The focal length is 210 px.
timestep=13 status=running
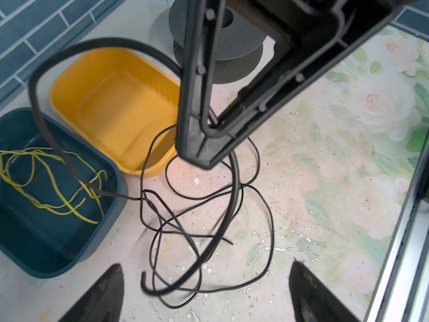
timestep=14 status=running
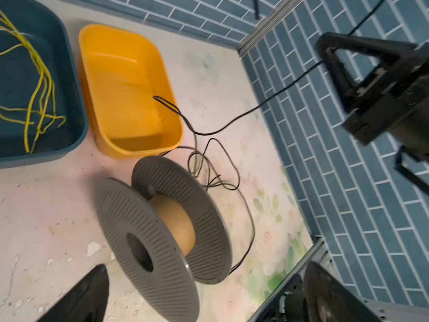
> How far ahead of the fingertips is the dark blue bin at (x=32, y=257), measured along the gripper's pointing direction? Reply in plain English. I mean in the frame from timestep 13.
Something like 14.6 centimetres.
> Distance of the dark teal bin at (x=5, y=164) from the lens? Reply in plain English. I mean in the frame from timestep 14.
Around 26.0 centimetres.
